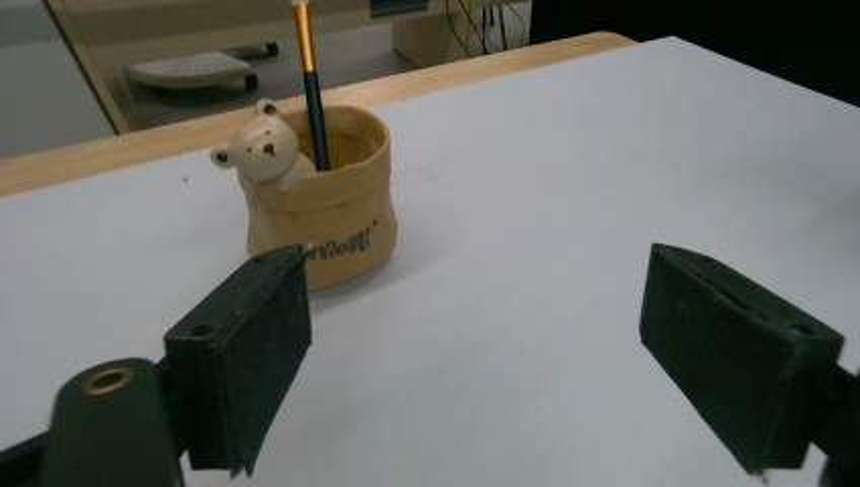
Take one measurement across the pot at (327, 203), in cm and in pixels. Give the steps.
Real size ≈ 9.8 cm
Opposite edges: (298, 112), (311, 288)
Size in pixels = √((311 − 298)² + (288 − 112)²) = 176 px
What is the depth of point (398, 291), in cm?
25.2
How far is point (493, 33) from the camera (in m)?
1.80
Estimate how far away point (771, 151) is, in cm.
37.0
